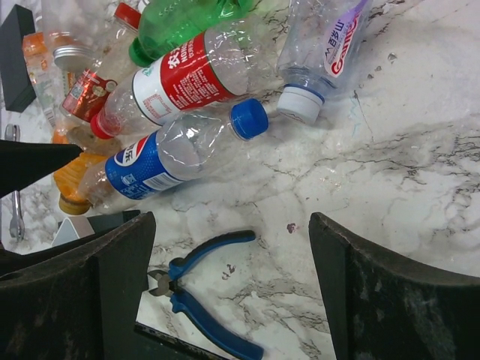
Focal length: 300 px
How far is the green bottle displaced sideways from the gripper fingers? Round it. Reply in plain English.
Around 6 centimeters left.
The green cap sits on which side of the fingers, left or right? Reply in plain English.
Confirmed: left.
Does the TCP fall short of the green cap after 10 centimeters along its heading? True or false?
true
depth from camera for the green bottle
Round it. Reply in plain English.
I'd say 26 centimeters.
